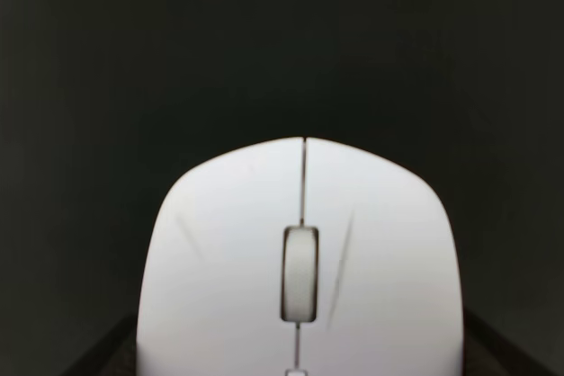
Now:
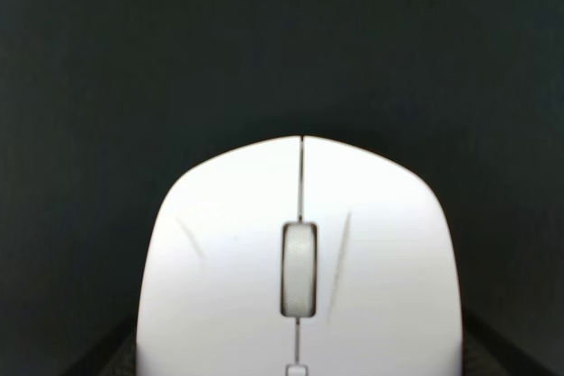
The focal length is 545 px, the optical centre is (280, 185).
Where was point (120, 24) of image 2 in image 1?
[118, 35]
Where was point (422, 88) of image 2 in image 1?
[373, 64]
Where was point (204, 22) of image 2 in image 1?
[186, 26]
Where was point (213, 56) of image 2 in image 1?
[196, 53]
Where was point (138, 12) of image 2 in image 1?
[132, 23]
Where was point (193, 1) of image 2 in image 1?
[176, 10]
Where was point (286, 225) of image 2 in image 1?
moved
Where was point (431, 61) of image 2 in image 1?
[378, 40]
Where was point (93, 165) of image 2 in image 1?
[107, 152]
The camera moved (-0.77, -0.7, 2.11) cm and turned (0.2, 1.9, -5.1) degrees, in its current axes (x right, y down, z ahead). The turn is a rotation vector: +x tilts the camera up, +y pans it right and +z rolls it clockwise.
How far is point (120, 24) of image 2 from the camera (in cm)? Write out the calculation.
In image 1: (118, 35)
Lens distortion: small
Corrected for the turn = (118, 35) rotated by (-0.2, -1.9, 5.1) degrees = (112, 21)
Disparity in x = 112 − 120 = -8 px, too small to triangulate
Depth ≈ 9.9 cm
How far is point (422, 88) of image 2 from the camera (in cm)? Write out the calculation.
In image 1: (373, 64)
Lens distortion: small
Corrected for the turn = (373, 64) rotated by (-0.2, -1.9, 5.1) degrees = (365, 75)
Disparity in x = 365 − 422 = -57 px
Pixels from centre = 365 − 280 = 85 px
Depth = (focal length × move right − pixels from centre × move ahead) ÷ disparity = (545 × (-0.77) − 85 × 2.11) ÷ (-57) = (-419.65 − 179.35) ÷ (-57) = -599 ÷ (-57) = 10.5 cm
